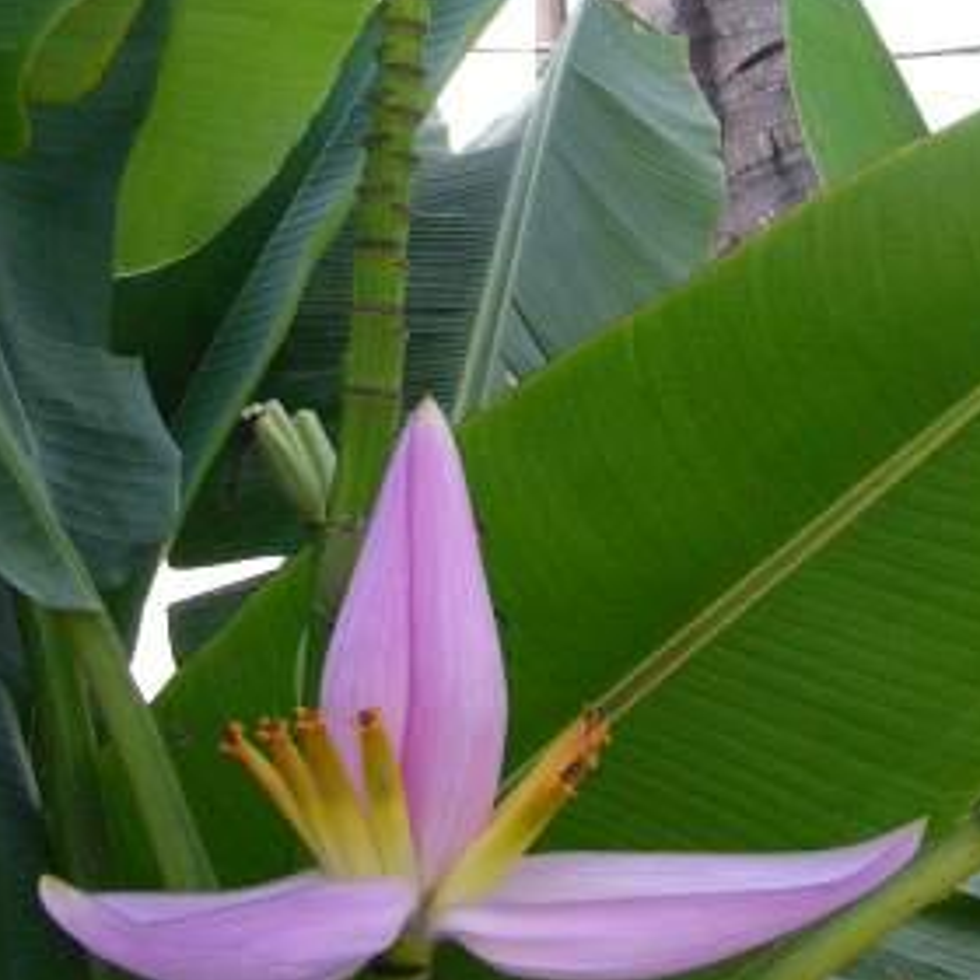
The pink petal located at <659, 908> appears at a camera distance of 42.9 inches.
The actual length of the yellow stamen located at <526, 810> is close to 2.8 inches.
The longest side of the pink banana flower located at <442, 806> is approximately 9.9 inches.
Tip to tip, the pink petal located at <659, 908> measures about 5.5 inches.
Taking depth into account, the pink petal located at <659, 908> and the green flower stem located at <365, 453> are 9.2 inches apart.
